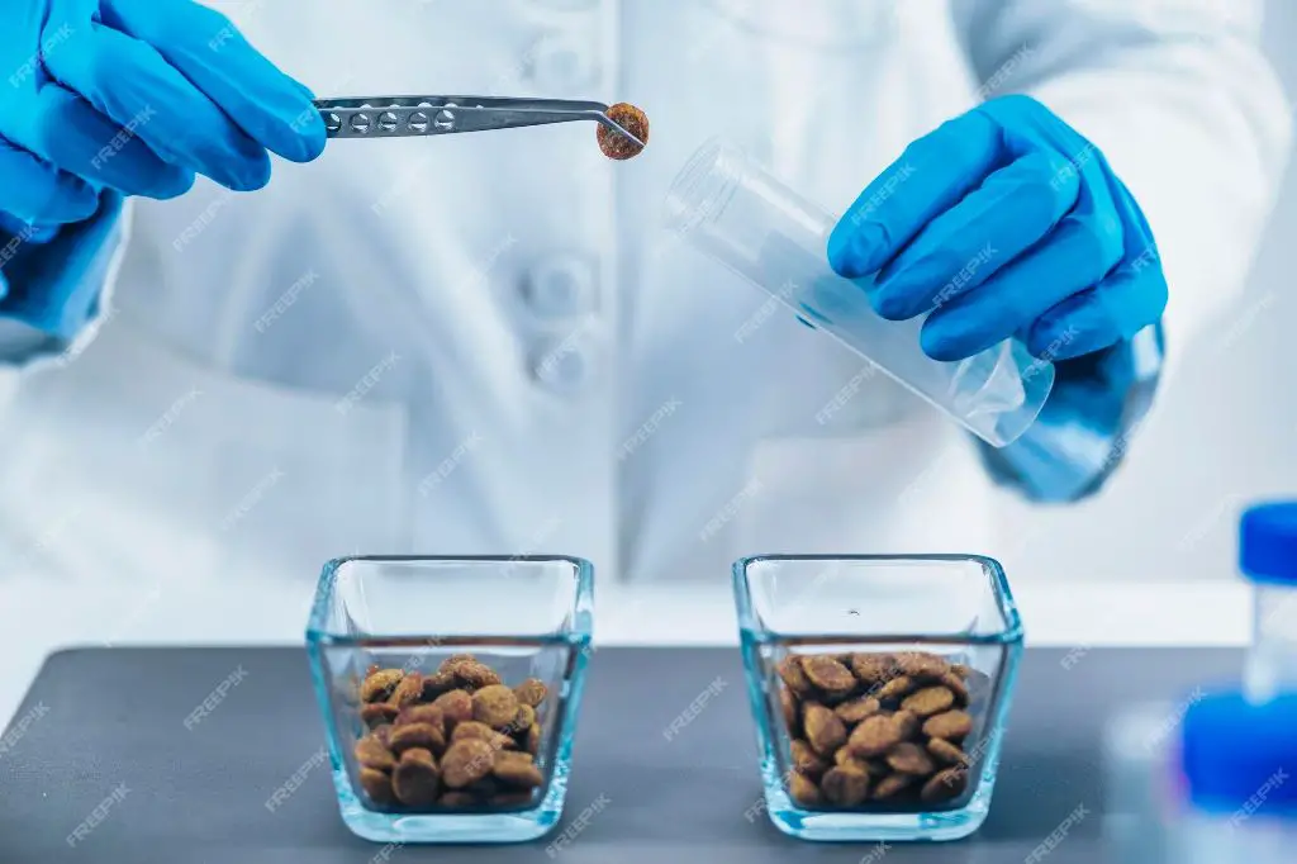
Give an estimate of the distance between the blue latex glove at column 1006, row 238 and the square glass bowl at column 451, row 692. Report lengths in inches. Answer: Just about 8.9 inches.
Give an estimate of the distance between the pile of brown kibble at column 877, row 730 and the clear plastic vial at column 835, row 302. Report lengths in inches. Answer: Just about 6.1 inches.
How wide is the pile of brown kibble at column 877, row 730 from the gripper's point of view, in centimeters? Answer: Roughly 4.8 centimeters.
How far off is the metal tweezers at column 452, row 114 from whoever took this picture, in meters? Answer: I'd estimate 0.632 meters.
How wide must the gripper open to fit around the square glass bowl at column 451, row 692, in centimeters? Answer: I'd say 7.5 centimeters.
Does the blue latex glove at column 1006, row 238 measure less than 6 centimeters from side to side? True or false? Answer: False.
